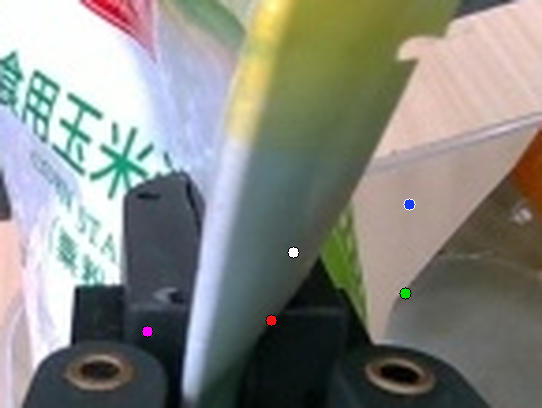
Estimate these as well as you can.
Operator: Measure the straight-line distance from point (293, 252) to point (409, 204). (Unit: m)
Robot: 0.151
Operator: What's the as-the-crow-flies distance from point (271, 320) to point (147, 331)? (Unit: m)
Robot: 0.012
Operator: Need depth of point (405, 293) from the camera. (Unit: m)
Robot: 0.228
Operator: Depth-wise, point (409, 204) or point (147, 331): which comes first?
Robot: point (147, 331)
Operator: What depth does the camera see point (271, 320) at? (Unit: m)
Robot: 0.078
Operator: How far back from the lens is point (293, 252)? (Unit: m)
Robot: 0.075
